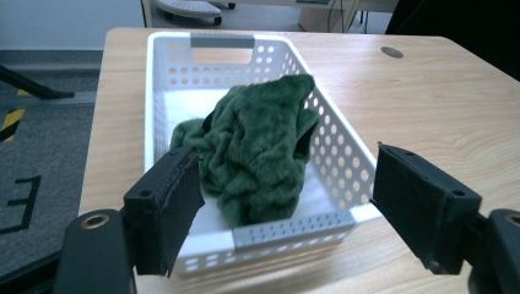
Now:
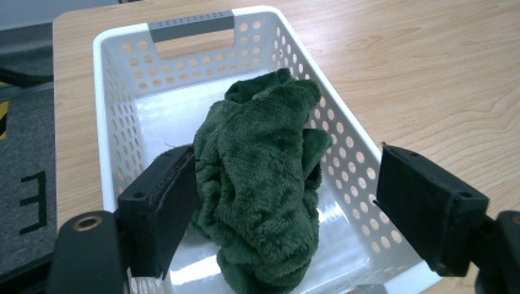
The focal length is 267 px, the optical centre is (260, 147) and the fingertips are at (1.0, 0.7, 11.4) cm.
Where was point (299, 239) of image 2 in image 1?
[289, 169]
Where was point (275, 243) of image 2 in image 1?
[270, 165]
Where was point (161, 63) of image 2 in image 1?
[192, 65]
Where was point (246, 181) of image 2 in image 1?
[254, 124]
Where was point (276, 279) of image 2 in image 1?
[266, 208]
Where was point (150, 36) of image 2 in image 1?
[189, 41]
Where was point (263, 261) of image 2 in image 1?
[259, 185]
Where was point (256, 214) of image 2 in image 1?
[259, 147]
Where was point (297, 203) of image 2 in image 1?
[290, 144]
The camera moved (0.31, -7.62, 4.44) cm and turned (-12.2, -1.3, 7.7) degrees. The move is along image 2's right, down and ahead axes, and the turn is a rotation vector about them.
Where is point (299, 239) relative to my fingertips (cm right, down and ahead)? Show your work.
In image 1: (289, 169)
Lens distortion: small
With the camera's turn undone = (289, 169) rotated by (12.2, 1.3, -7.7) degrees = (294, 107)
Disparity in y = 107 - 239 = -132 px
Pixels from centre = 107 - 147 = -40 px
Depth = (focal length · move down - pixels from centre · move ahead) / disparity = (267 · (-7.62) - (-40) · 4.44) / (-132) = (-2034.54 - (-177.6)) / (-132) = -1856.94 / (-132) = 14.1 cm
Right of the camera = (x - centre x) · depth / focal length = (299 - 260) · 14.1 / 267 = 2.1 cm
Down from the camera = (y - centre y) · depth / focal length = (239 - 147) · 14.1 / 267 = 4.9 cm
Offset = (right, down, depth) - fingertips = (2.1, 4.9, 14.1) - (1.0, 0.7, 11.4) = (1.1, 4.2, 2.7) cm
Between the fingers? no
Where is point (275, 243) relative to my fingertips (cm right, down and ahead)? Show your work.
In image 1: (270, 165)
Lens distortion: small
With the camera's turn undone = (270, 165) rotated by (12.2, 1.3, -7.7) degrees = (275, 106)
Disparity in y = 106 - 243 = -137 px
Pixels from centre = 106 - 147 = -41 px
Depth = (focal length · move down - pixels from centre · move ahead) / disparity = (267 · (-7.62) - (-41) · 4.44) / (-137) = (-2034.54 - (-182.04)) / (-137) = -1852.5 / (-137) = 13.5 cm
Right of the camera = (x - centre x) · depth / focal length = (275 - 260) · 13.5 / 267 = 0.8 cm
Down from the camera = (y - centre y) · depth / focal length = (243 - 147) · 13.5 / 267 = 4.9 cm
Offset = (right, down, depth) - fingertips = (0.8, 4.9, 13.5) - (1.0, 0.7, 11.4) = (-0.2, 4.2, 2.1) cm
Between the fingers? no
